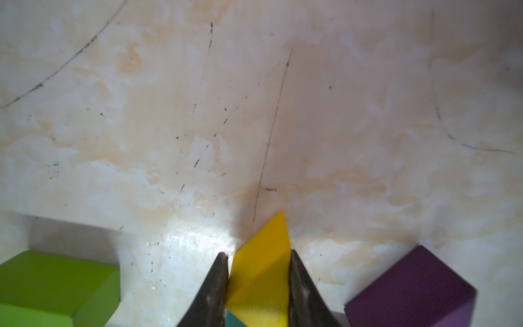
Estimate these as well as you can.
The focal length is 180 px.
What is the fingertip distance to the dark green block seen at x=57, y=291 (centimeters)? Around 10.4 centimeters, I'd say.
